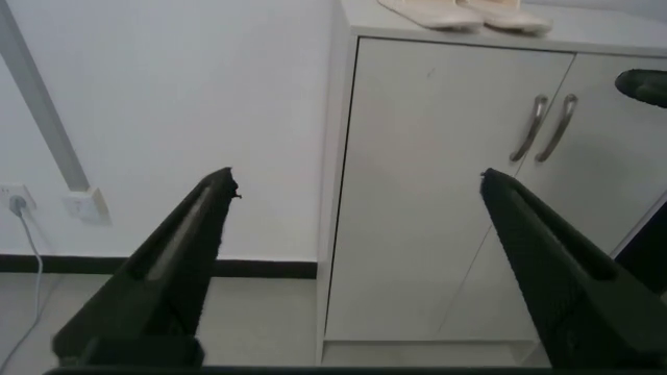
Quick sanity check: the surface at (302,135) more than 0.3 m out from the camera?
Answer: yep
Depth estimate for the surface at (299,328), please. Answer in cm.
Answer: Depth: 65.5 cm.
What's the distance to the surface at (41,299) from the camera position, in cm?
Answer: It's 63.5 cm away.
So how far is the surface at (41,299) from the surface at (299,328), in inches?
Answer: Around 19.6 in.
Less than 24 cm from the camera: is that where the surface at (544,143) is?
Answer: nope
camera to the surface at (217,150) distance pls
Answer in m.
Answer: That's 0.545 m.
